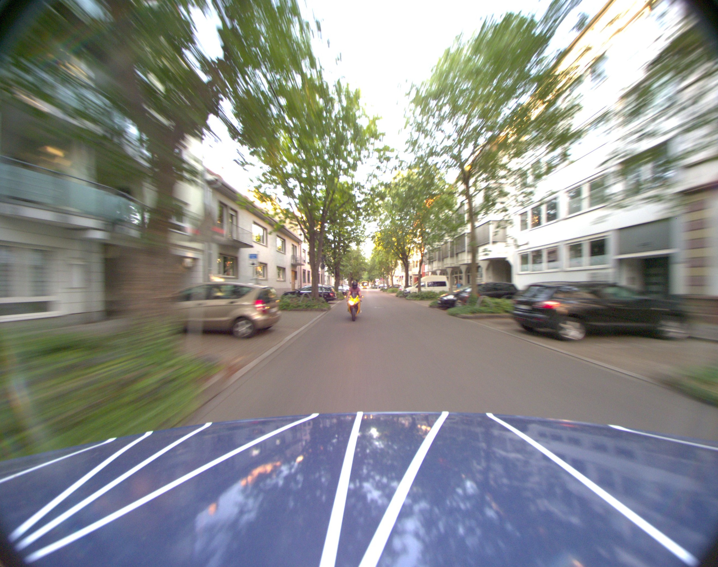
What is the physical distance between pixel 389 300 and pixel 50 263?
2083 centimetres

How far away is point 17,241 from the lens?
642cm

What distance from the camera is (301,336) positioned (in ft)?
27.3

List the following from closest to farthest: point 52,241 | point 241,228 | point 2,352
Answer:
1. point 2,352
2. point 52,241
3. point 241,228

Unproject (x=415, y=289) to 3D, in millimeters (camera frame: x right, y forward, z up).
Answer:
(5894, 26743, -290)

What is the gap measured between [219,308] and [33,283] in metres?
5.12

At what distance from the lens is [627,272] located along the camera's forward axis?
11.0 meters

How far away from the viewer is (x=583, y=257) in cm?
1402

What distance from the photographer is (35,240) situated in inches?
267

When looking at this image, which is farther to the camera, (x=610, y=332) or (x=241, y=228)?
(x=241, y=228)

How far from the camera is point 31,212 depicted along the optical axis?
20.8 ft

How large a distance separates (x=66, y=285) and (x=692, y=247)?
19832 millimetres

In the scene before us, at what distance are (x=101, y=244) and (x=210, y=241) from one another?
715 cm

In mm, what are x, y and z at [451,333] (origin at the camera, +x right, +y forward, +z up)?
(3016, 8351, -1570)

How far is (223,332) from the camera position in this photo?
8.39 m

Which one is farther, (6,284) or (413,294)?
(413,294)

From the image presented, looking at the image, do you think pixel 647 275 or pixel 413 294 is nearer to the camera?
pixel 647 275

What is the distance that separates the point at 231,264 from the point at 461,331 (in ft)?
51.8

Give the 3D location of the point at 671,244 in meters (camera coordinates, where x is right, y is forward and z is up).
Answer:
(11.27, 9.15, 1.51)

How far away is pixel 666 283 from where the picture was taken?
398 inches

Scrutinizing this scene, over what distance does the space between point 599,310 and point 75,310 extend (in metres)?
14.9

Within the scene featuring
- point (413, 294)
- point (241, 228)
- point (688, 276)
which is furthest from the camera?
point (413, 294)

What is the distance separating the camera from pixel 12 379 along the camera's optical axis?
2.89m
